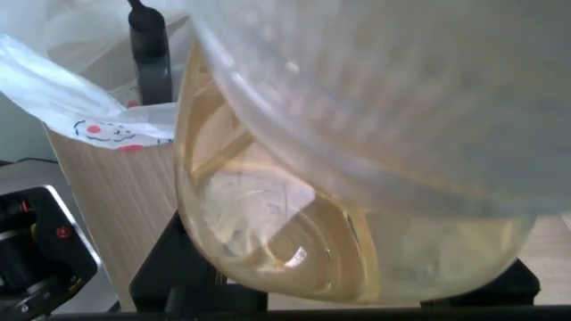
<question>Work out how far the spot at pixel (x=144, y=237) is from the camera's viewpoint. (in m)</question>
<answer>0.324</answer>
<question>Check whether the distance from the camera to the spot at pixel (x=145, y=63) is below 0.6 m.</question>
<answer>yes</answer>
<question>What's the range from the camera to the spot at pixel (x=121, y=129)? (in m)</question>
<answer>0.292</answer>
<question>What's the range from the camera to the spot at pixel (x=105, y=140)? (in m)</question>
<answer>0.308</answer>
